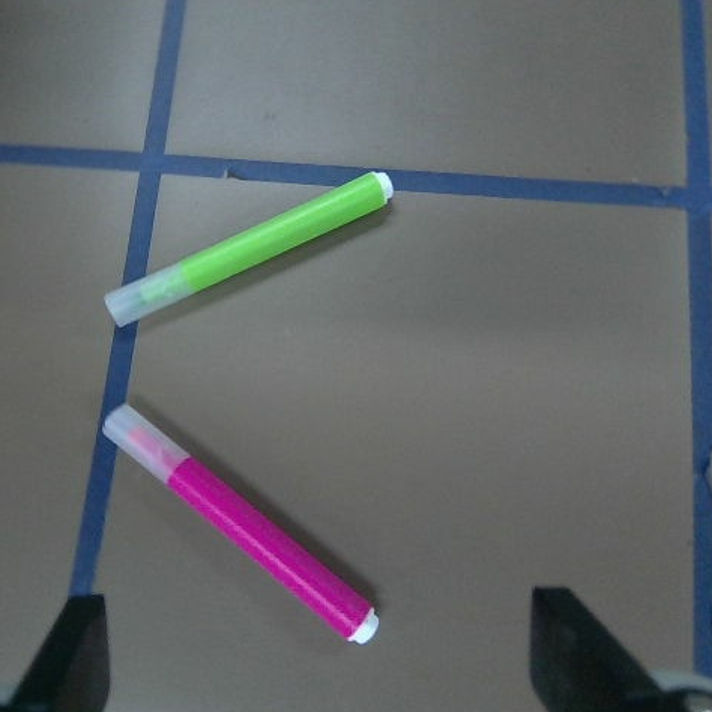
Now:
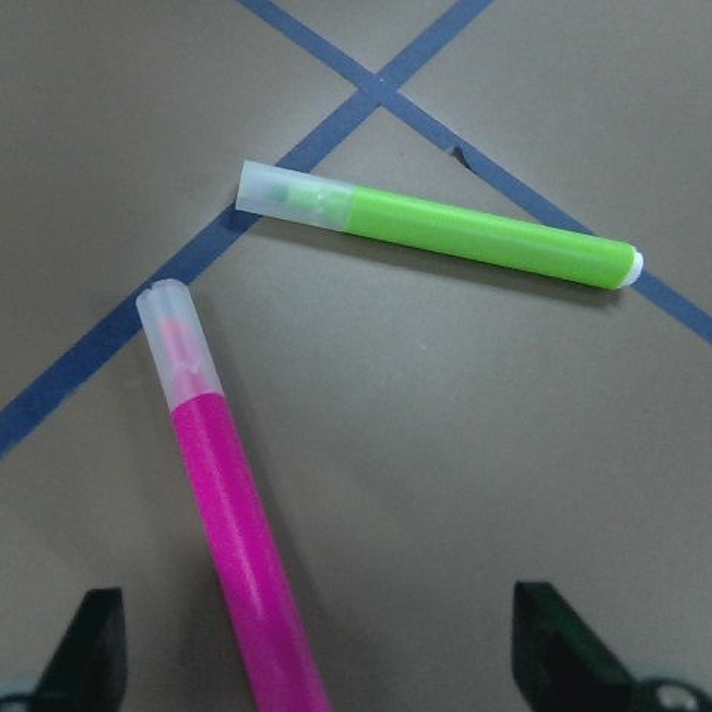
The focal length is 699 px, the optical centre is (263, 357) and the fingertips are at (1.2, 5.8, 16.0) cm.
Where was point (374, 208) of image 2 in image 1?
[202, 268]
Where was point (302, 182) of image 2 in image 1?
[147, 284]
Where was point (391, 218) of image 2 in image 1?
[216, 267]
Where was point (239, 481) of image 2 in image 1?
[232, 506]
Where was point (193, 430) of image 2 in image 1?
[185, 490]
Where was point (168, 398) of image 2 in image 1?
[160, 478]
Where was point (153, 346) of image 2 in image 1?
[131, 453]
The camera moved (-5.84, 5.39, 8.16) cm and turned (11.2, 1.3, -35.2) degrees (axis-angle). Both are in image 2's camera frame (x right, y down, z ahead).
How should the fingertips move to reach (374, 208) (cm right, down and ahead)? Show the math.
Match in image 1: (202, 268)
Lens distortion: small
Corrected for the turn = (202, 268) rotated by (-11.2, -1.3, 35.2) degrees = (209, 373)
Shift in x = 209 − 374 = -165 px
Pixels from centre = 209 − 263 = -54 px
Depth = (focal length × move right − pixels from centre × move ahead) ÷ shift = (699 × (-5.84) − (-54) × 8.16) ÷ (-165) = (-4082.16 − (-440.64)) ÷ (-165) = -3641.52 ÷ (-165) = 22.1 cm
Right of the camera = (x − centre x) × depth ÷ focal length = (374 − 263) × 22.1 ÷ 699 = 3.5 cm
Down from the camera = (y − centre y) × depth ÷ focal length = (208 − 357) × 22.1 ÷ 699 = -4.7 cm
Offset = (right, down, depth) − fingertips = (3.5, -4.7, 22.1) − (1.2, 5.8, 16.0) = (2.3, -10.5, 6.1) cm
If I closed now, would that point be between the fingertips? no
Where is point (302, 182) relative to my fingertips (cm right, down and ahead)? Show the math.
Match in image 1: (147, 284)
Lens distortion: small
Corrected for the turn = (147, 284) rotated by (-11.2, -1.3, 35.2) degrees = (155, 355)
Shift in y = 355 − 182 = 173 px
Pixels from centre = 355 − 357 = -2 px
Depth = (focal length × move down − pixels from centre × move ahead) ÷ shift = (699 × 5.39 − (-2) × 8.16) ÷ 173 = (3767.61 − (-16.32)) ÷ 173 = 3783.93 ÷ 173 = 21.9 cm
Right of the camera = (x − centre x) × depth ÷ focal length = (302 − 263) × 21.9 ÷ 699 = 1.2 cm
Down from the camera = (y − centre y) × depth ÷ focal length = (182 − 357) × 21.9 ÷ 699 = -5.5 cm
Offset = (right, down, depth) − fingertips = (1.2, -5.5, 21.9) − (1.2, 5.8, 16.0) = (0.0, -11.3, 5.9) cm
If I closed now, would that point be between the fingertips? no
